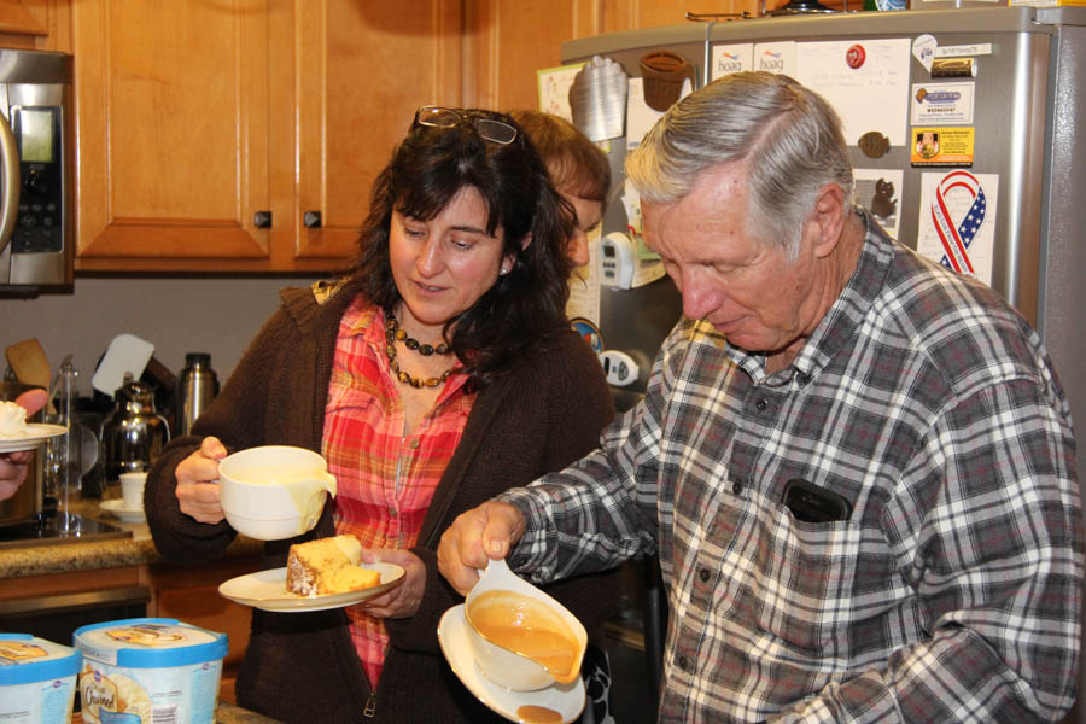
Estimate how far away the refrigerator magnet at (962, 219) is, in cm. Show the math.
Opposite edges: (963, 169), (963, 274)
Actual size ≈ 15.7 cm
Apparent size = 274 - 169 = 105 px
Focal length ≈ 1160 px
Depth = focal length * actual size / apparent size = 1160 * 15.7 / 105 = 173.4 cm
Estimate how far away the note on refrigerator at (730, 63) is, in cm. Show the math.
Opposite edges: (711, 61), (753, 61)
Actual size ≈ 7.1 cm
Apparent size = 753 - 711 = 42 px
Depth = focal length * actual size / apparent size = 1160 * 7.1 / 42 = 196.1 cm
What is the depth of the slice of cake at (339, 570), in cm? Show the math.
Opposite edges: (287, 589), (376, 574)
Actual size ≈ 10.5 cm
Apparent size = sqrt((376 - 287)^2 + (589 - 574)^2) = 90 px
Depth = focal length * actual size / apparent size = 1160 * 10.5 / 90 = 135.3 cm
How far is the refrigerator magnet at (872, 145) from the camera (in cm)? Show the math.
Opposite edges: (857, 145), (891, 145)
Actual size ≈ 5.3 cm
Apparent size = 891 - 857 = 34 px
Depth = focal length * actual size / apparent size = 1160 * 5.3 / 34 = 180.8 cm
